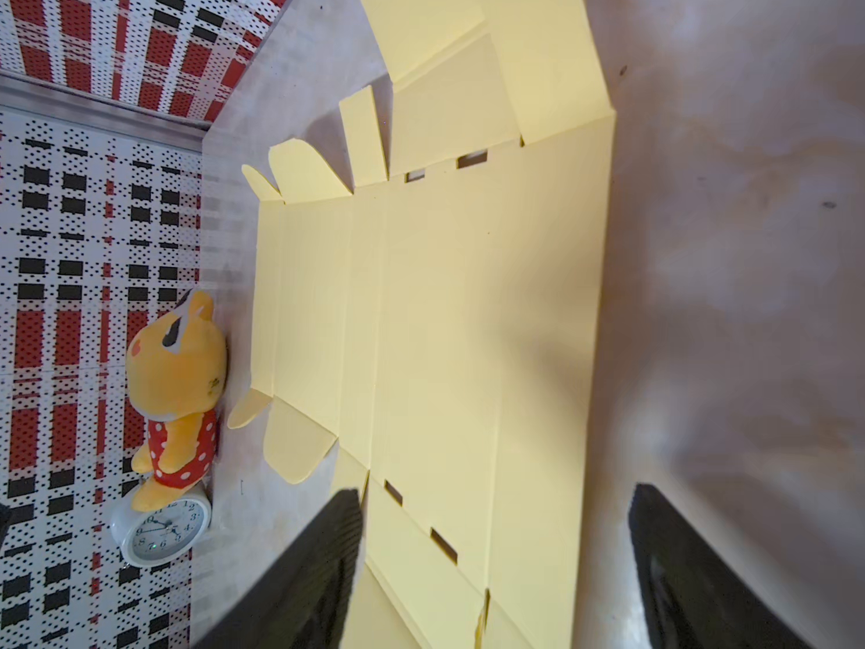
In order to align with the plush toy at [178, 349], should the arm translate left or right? left
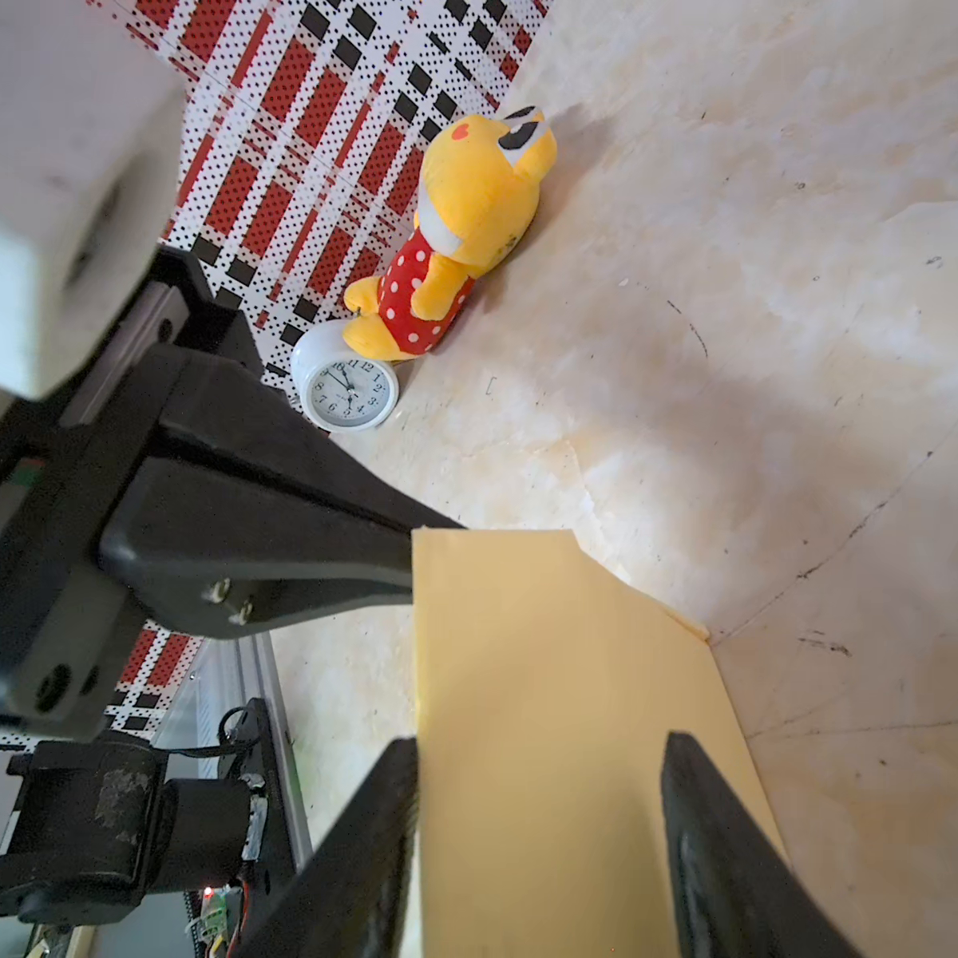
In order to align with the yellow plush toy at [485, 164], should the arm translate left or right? left
